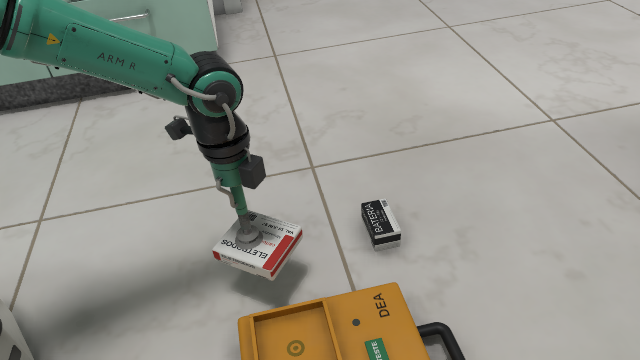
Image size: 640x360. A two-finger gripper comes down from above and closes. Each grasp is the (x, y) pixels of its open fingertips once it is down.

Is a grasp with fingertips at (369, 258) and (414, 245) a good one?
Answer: No

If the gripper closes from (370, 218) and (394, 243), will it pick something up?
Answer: No

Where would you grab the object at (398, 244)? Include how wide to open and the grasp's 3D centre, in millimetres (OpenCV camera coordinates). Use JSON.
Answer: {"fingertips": [[358, 231], [401, 224]], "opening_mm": 83, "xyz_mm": [114, 90, 910]}

